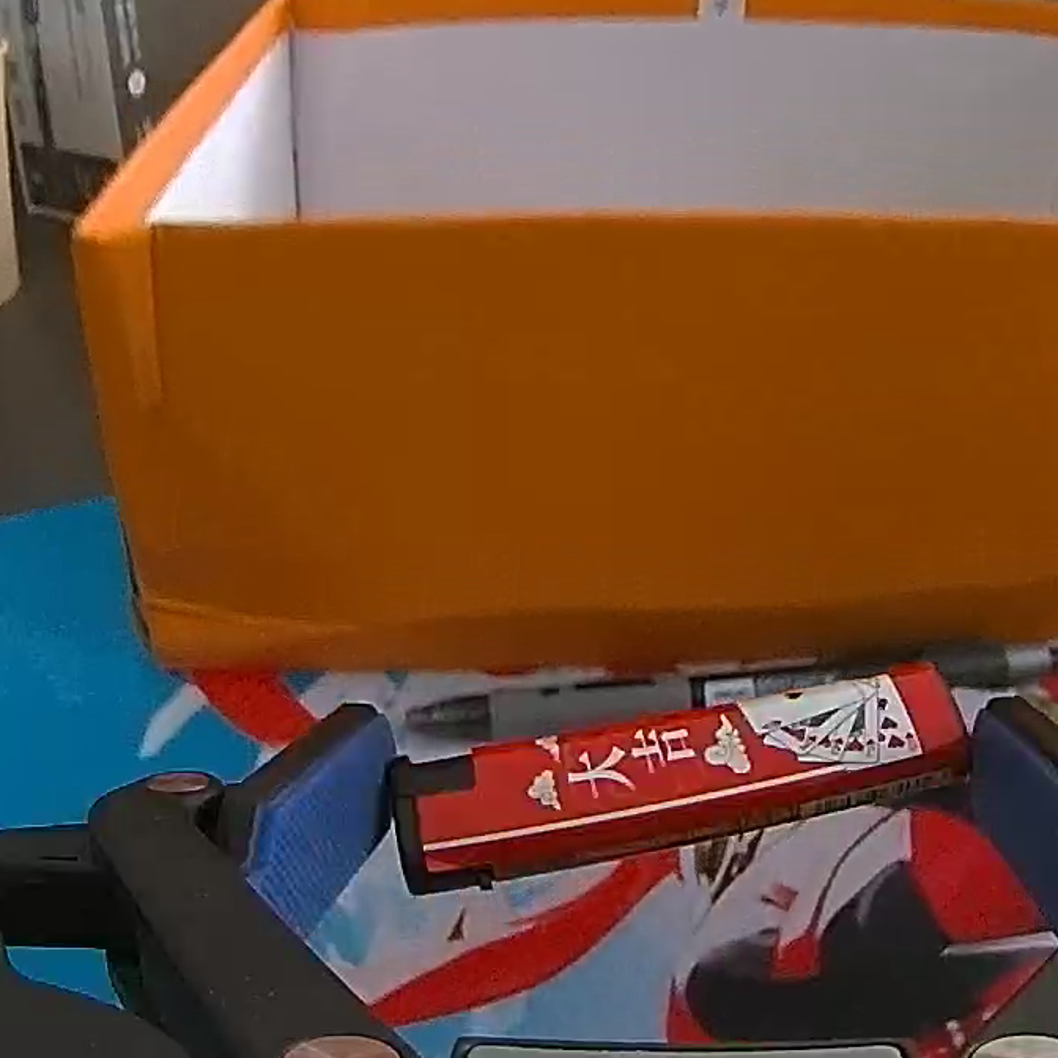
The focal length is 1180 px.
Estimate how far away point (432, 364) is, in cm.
19.7
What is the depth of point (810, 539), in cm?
22.4
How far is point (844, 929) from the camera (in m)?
0.194
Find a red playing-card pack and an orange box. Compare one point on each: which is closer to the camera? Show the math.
Red playing-card pack: pixel (550, 803), depth ≈ 13.5 cm
Orange box: pixel (507, 326), depth ≈ 19.5 cm
Comparison: 13.5 < 19.5
Answer: red playing-card pack
